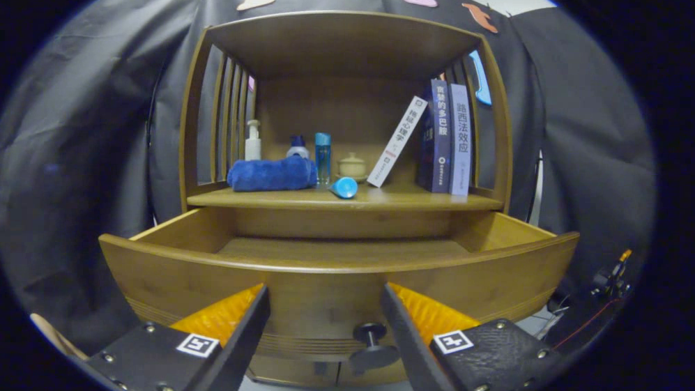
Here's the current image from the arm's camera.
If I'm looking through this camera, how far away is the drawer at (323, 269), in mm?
148 mm.
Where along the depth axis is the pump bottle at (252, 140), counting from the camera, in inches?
20.8 in.
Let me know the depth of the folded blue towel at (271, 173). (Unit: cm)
39.1 cm.
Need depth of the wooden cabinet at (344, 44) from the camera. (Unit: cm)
40.6 cm.
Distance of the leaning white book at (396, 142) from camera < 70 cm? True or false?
True.
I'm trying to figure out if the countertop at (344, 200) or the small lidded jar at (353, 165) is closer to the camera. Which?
The countertop.
